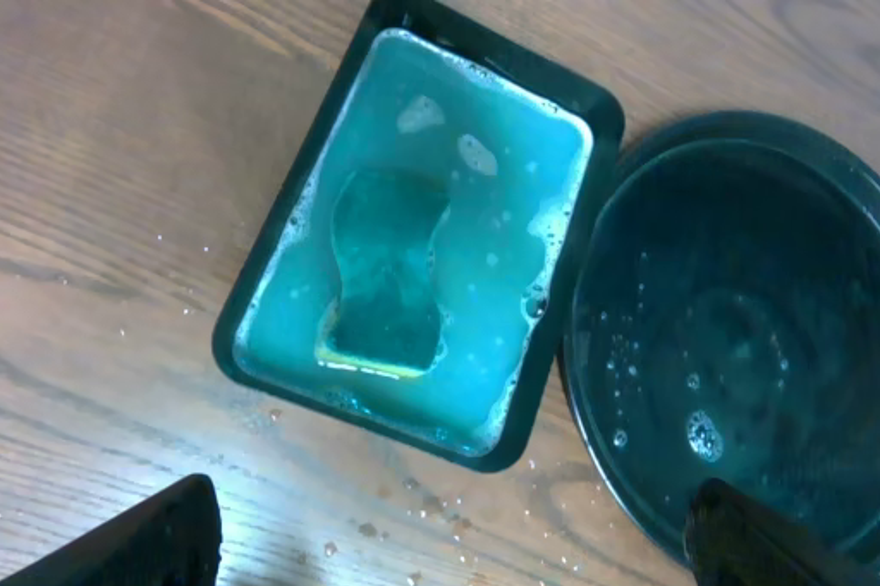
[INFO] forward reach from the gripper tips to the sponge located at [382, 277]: 10.1 inches
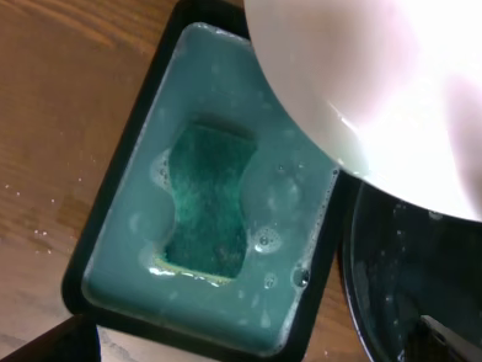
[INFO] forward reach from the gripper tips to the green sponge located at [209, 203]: 8.9 inches
